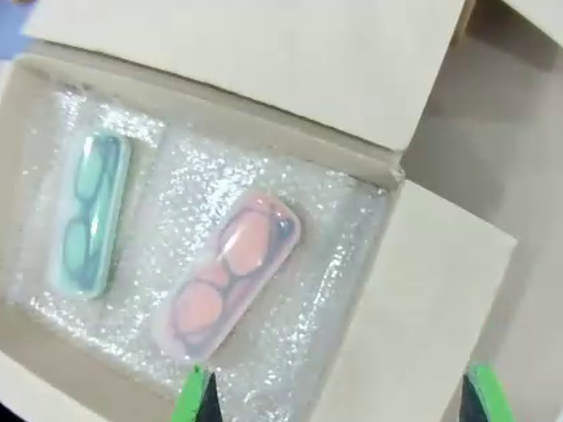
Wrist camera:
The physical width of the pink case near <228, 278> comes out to 5.5cm.
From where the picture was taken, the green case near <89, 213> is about 43.4cm away.
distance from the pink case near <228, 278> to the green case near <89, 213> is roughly 15.6cm
